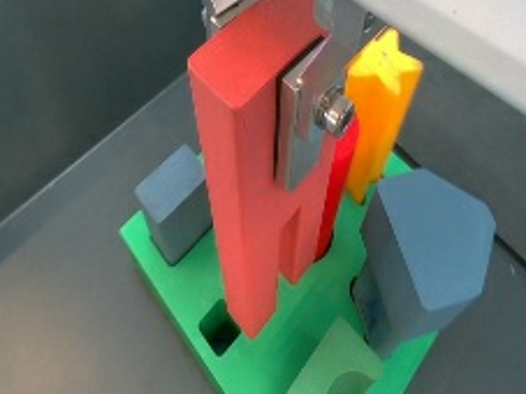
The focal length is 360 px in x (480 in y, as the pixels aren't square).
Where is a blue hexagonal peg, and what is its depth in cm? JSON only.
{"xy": [436, 249], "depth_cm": 19.4}
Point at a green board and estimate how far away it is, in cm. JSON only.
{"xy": [188, 279], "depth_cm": 29.5}
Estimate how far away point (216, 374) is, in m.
0.265
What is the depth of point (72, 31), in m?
0.357
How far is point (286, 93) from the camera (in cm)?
11.5
